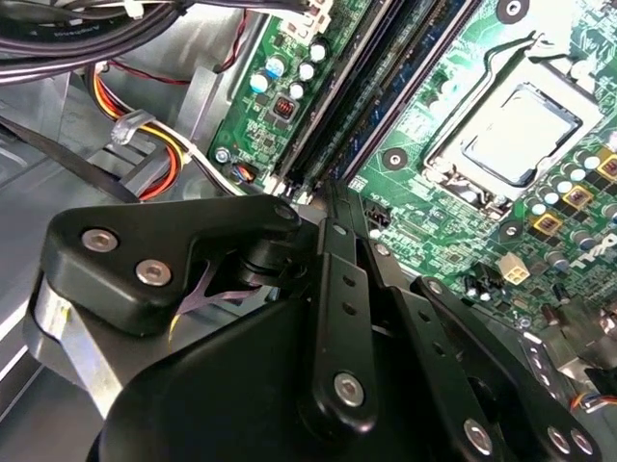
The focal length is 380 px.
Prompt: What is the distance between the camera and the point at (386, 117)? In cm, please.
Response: 16.6 centimeters

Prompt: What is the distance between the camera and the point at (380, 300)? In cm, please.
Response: 10.8 centimeters

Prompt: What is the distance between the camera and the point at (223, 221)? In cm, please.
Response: 10.2 centimeters

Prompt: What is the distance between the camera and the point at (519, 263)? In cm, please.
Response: 20.2 centimeters

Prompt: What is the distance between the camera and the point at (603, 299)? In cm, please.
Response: 22.0 centimeters

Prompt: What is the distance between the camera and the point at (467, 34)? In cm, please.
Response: 15.2 centimeters

